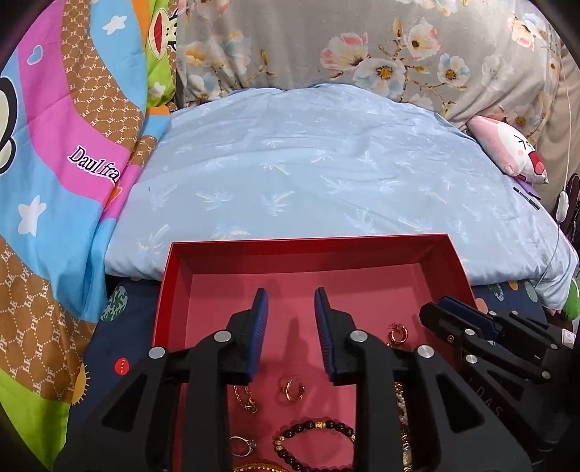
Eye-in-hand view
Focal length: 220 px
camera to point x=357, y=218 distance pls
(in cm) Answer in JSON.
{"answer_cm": 25.5}

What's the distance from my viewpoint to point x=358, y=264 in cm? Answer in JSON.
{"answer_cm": 19.4}

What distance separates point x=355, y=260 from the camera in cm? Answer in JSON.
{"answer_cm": 18.9}

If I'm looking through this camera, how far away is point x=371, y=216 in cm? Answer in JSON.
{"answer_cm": 25.9}

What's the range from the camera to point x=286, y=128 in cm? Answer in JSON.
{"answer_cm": 47.5}

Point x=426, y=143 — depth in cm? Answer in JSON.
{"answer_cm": 52.0}

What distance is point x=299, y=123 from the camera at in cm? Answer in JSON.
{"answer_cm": 50.8}

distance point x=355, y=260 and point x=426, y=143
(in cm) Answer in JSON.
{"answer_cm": 55.5}

